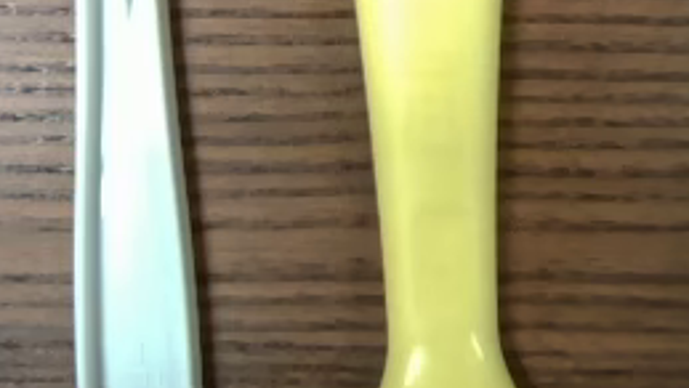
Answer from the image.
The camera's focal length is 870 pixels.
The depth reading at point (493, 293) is 0.094 meters.
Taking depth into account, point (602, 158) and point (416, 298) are 0.027 meters apart.
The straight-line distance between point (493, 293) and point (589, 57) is 0.029 meters.
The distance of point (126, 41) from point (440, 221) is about 0.040 meters.
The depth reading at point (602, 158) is 0.096 meters.
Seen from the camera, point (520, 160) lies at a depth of 0.097 meters.
